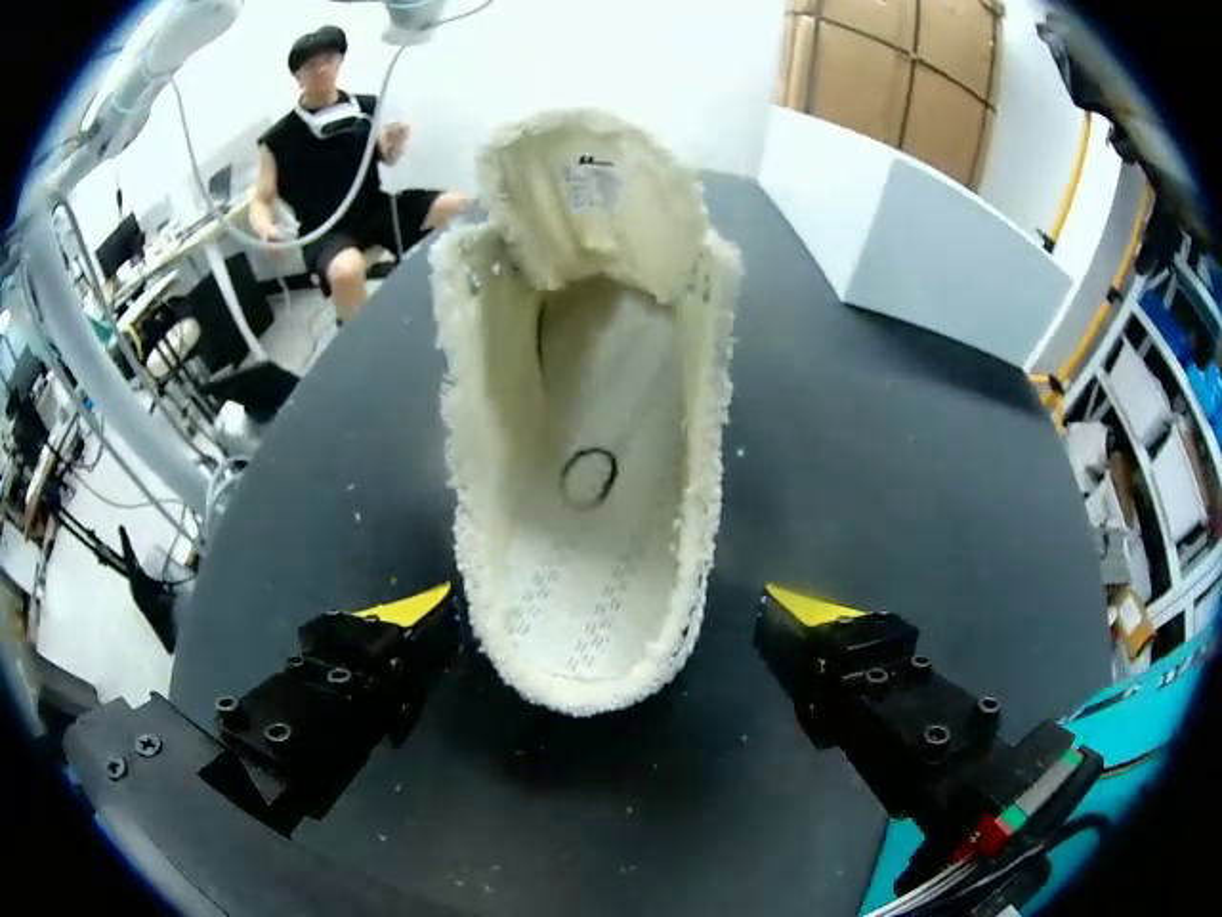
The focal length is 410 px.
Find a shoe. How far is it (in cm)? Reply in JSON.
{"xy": [583, 381], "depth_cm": 19.7}
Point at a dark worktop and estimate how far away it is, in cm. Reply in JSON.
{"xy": [896, 442], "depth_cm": 19.6}
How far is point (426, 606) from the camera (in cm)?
9.3
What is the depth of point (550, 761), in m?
0.109
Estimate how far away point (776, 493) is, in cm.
17.4
